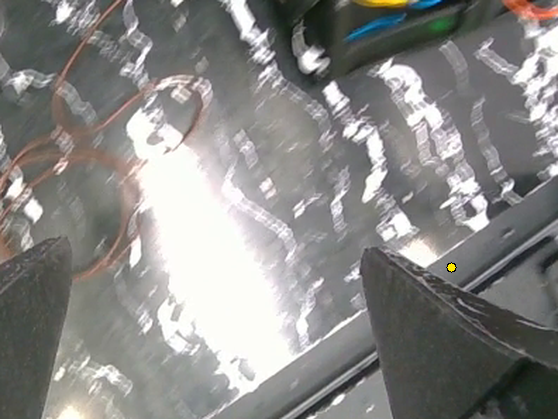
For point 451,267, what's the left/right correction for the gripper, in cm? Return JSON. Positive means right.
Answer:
{"right_cm": 17}
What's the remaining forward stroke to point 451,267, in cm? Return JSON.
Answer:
{"result_cm": 15}
